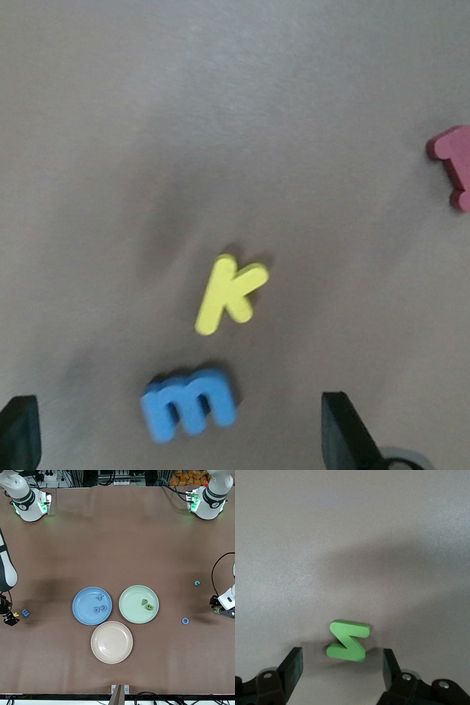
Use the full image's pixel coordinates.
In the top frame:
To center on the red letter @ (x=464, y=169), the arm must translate right.
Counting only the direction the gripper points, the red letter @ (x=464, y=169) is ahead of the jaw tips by 32 millimetres.
